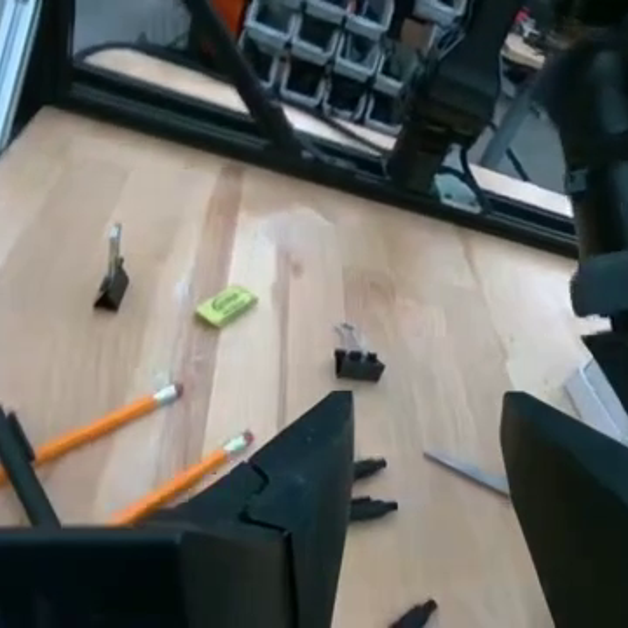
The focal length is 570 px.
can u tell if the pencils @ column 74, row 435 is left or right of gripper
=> left
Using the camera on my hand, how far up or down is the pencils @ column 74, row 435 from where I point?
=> 10.1 centimeters down
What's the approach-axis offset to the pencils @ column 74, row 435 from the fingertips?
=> 15.0 centimeters
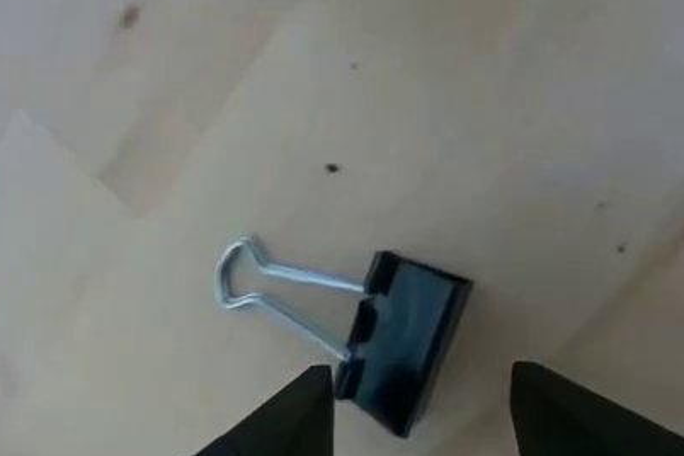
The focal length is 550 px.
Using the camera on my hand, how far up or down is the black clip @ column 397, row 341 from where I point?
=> 0.9 centimeters up
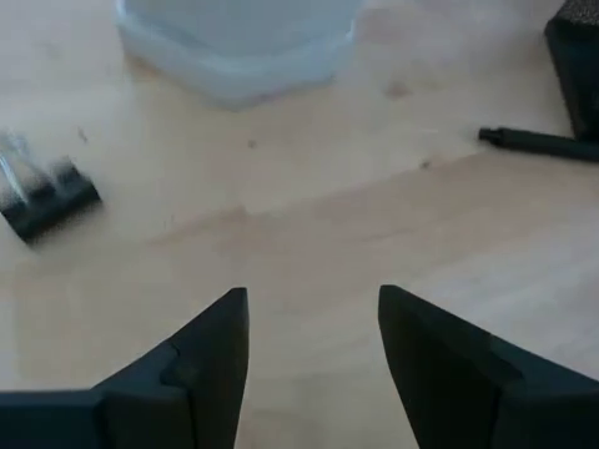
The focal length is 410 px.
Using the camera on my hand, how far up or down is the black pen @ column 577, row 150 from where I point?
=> 2.4 centimeters up
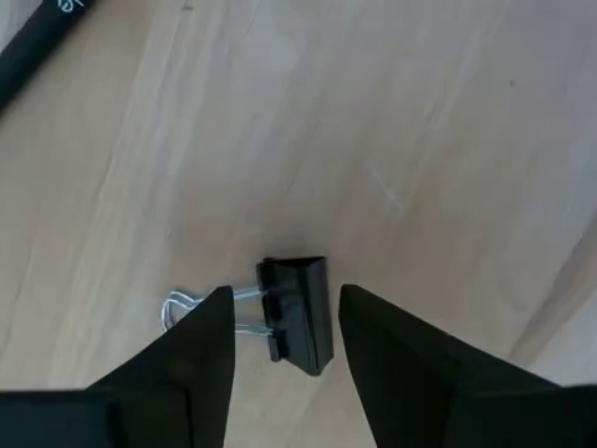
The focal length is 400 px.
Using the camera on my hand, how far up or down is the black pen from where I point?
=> 5.9 centimeters up
